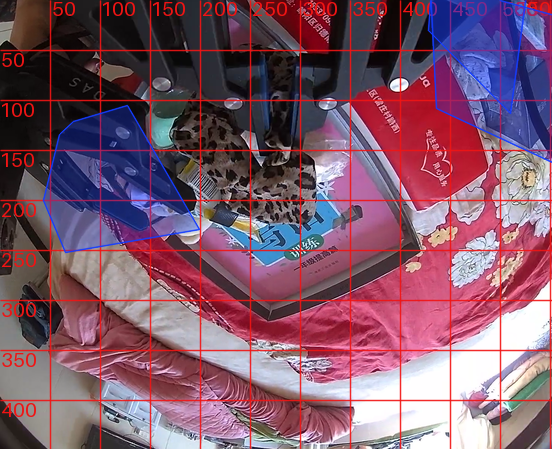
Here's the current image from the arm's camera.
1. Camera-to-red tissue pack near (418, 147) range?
11.1 cm
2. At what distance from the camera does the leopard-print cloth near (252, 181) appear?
11.7 cm
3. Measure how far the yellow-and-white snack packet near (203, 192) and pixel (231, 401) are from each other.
72.4 cm
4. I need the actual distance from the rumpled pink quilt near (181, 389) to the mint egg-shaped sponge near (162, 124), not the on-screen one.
69.0 cm
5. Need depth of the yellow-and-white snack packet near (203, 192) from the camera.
18.3 cm
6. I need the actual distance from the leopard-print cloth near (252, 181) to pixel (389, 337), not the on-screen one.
41.7 cm
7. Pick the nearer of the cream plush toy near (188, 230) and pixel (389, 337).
The cream plush toy near (188, 230)
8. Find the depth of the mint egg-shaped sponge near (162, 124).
15.8 cm
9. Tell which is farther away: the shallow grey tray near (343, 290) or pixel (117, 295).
Pixel (117, 295)
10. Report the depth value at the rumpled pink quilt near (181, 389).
51.0 cm
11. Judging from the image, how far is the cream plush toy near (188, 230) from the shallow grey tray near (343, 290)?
18.7 cm
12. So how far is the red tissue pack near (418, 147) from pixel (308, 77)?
8.5 cm
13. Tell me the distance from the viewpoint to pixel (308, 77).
6.7 cm
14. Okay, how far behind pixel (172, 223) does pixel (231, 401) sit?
33.9 cm
